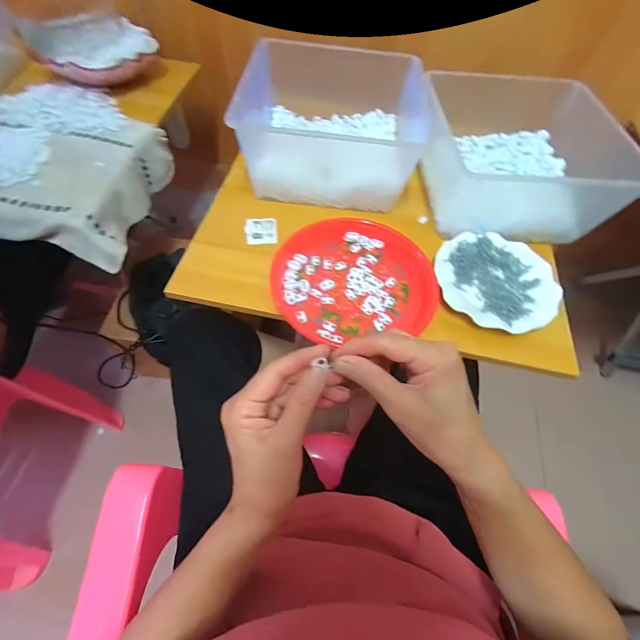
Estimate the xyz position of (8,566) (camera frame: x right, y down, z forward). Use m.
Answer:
(-0.604, 0.478, 0.652)

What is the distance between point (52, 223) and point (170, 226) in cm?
58.2

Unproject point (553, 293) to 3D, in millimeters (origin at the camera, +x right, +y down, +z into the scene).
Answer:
(349, -39, 504)

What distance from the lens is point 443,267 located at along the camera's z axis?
528mm

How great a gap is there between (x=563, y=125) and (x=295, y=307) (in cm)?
60.3

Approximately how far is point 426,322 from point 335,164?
35.6 cm

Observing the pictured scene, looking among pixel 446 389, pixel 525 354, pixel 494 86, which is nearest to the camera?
pixel 446 389

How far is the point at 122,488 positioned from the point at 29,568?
1.958ft

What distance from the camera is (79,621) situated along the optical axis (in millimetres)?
307

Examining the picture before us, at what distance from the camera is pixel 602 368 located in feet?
3.335

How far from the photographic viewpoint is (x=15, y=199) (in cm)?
54.2

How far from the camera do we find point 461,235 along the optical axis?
552 mm

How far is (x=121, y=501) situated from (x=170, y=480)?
0.199 feet

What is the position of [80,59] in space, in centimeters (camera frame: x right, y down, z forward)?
(-44.4, -48.3, 62.3)

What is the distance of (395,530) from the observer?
343mm

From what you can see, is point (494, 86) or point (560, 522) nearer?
point (560, 522)

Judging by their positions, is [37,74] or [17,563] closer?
[17,563]

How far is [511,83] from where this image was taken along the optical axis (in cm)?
63.4

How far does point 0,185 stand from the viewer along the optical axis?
1.780 ft

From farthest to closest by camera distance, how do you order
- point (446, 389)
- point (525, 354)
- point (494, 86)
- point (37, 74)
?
point (37, 74), point (494, 86), point (525, 354), point (446, 389)

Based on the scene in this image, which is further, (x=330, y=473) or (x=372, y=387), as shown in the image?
(x=330, y=473)

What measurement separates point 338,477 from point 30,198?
0.670m

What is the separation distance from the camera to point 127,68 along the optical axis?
0.660 m
